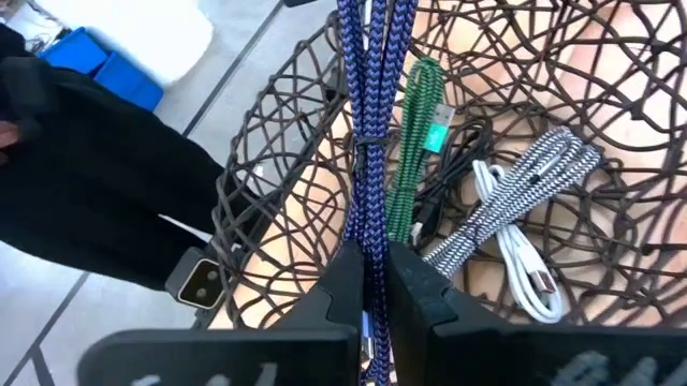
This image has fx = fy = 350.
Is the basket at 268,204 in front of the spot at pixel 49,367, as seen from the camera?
yes
